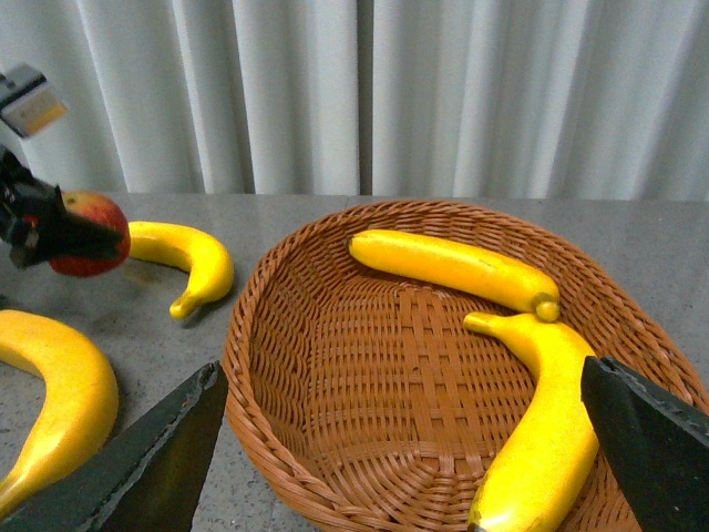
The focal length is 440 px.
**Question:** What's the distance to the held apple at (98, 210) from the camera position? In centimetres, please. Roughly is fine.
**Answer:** around 36 centimetres

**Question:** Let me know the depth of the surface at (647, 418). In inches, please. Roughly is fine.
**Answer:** around 3 inches

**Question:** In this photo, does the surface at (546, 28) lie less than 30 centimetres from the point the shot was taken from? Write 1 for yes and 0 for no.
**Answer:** 0

